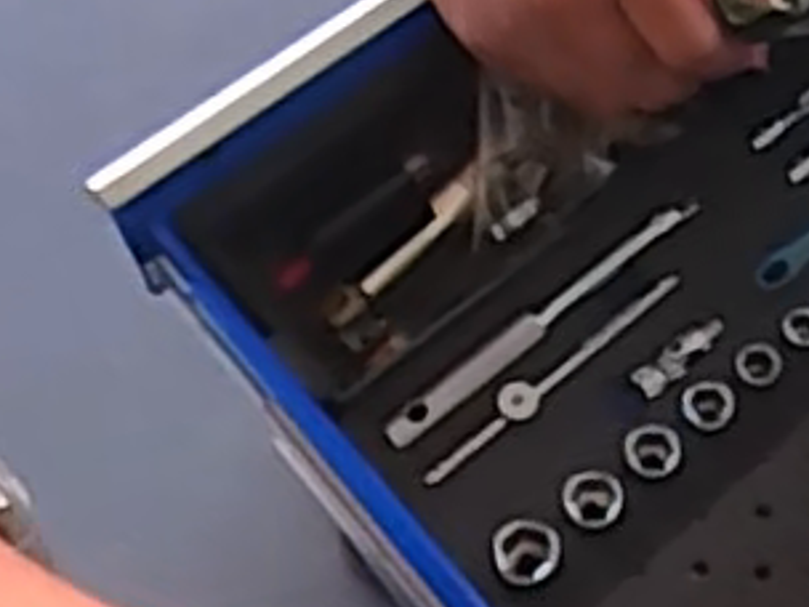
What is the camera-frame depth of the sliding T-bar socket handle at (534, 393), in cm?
55.3
